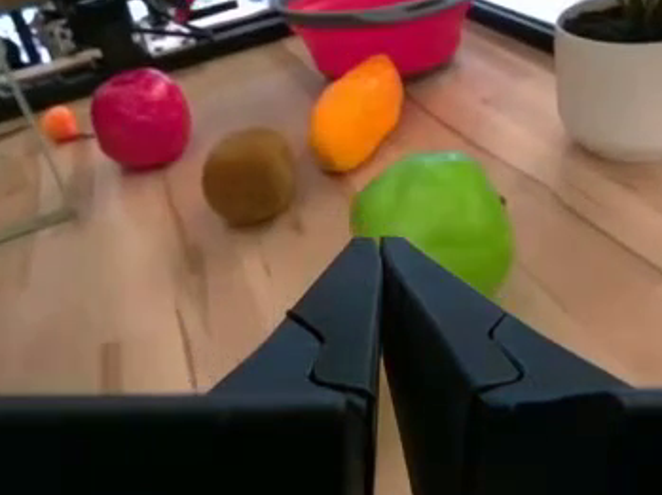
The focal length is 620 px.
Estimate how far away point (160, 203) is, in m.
0.450
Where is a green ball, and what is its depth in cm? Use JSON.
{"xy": [429, 203], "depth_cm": 27.1}
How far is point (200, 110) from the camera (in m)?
0.586
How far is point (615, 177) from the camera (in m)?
0.374
